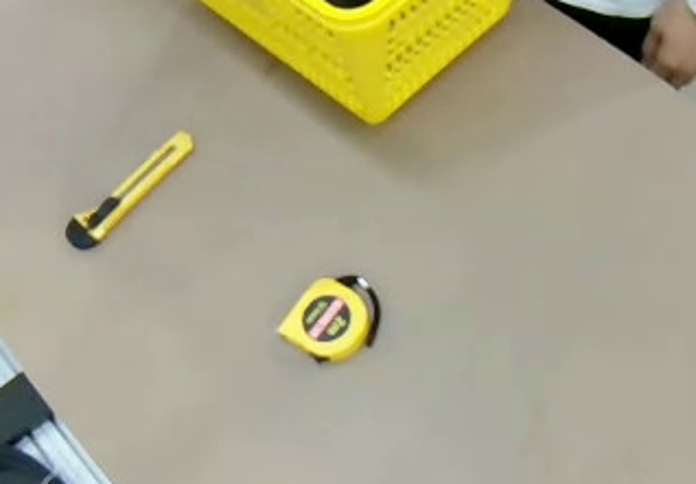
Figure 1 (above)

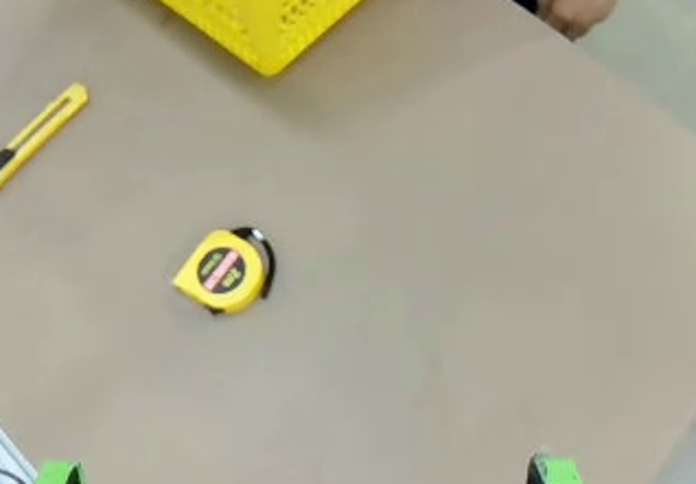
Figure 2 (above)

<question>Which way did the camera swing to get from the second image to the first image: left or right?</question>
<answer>Left.</answer>
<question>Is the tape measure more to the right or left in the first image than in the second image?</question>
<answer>Right.</answer>
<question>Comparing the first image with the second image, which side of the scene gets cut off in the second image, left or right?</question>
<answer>Left.</answer>
